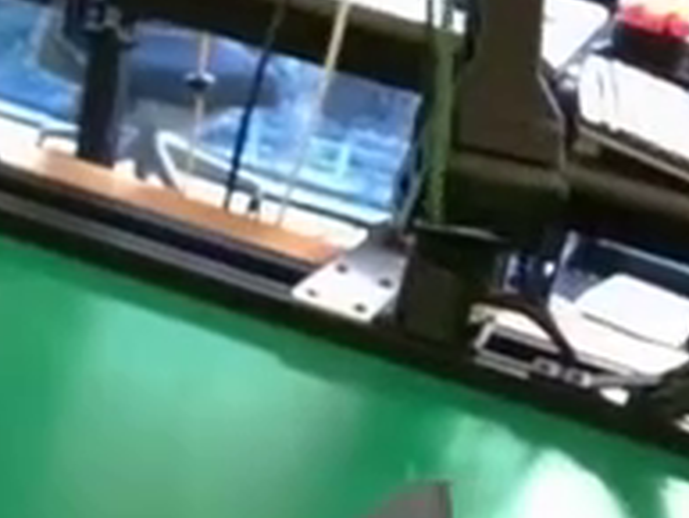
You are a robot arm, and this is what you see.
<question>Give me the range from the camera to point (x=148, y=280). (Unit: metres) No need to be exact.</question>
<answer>Approximately 0.75 m.</answer>
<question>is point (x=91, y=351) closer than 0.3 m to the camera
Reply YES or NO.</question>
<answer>NO.</answer>
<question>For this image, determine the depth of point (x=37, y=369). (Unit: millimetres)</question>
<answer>Approximately 614 mm.</answer>
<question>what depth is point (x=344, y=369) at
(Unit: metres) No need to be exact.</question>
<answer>Approximately 0.69 m.</answer>
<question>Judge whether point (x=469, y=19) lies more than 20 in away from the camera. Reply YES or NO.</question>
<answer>YES.</answer>
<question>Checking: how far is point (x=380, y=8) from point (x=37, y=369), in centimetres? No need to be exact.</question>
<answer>Approximately 55 cm.</answer>
